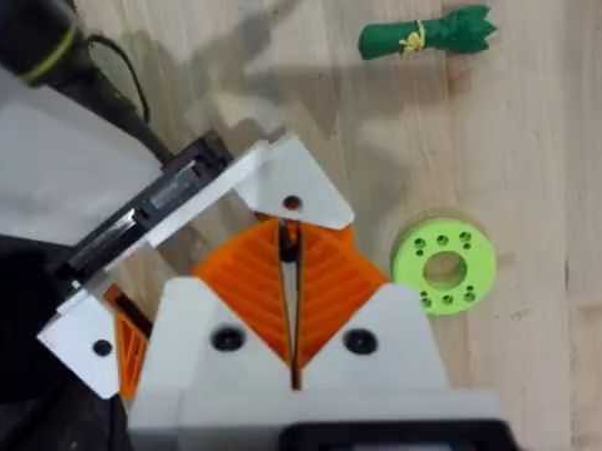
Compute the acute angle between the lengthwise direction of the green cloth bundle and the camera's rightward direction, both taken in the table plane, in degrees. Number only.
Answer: 2
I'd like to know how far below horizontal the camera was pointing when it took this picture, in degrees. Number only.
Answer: 73
